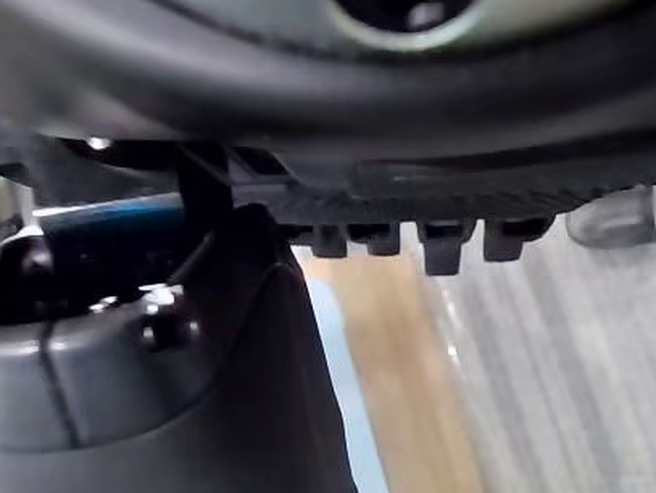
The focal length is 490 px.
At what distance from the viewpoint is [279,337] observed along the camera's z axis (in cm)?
6.7

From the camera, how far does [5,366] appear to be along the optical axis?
4.8cm

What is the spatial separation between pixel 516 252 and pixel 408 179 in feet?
0.176

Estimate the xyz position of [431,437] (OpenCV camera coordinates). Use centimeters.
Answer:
(15.1, 27.9, 66.8)

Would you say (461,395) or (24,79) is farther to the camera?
(461,395)

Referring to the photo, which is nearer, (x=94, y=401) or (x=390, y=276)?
(x=94, y=401)

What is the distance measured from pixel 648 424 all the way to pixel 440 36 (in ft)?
2.315

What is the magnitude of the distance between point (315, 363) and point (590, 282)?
65.2cm

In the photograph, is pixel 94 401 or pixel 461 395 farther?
pixel 461 395

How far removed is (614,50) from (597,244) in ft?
2.075

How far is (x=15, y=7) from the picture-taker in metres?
0.047

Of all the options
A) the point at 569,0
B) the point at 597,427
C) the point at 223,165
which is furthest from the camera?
the point at 597,427

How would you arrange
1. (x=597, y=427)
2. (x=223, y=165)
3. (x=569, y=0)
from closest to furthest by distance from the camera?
(x=569, y=0), (x=223, y=165), (x=597, y=427)

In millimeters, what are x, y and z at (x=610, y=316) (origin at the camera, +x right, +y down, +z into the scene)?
(372, 92, 606)

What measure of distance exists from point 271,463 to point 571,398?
0.687 m

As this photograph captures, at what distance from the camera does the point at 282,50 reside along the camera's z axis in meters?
0.047

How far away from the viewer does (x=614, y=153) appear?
60 millimetres

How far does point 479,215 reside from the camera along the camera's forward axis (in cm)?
8.7

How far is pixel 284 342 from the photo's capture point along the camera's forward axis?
6.8cm

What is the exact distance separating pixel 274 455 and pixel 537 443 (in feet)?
2.337

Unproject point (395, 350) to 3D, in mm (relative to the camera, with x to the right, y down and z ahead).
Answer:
(99, 151, 679)

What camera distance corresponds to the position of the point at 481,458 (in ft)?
2.296

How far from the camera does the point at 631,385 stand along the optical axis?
0.586 metres
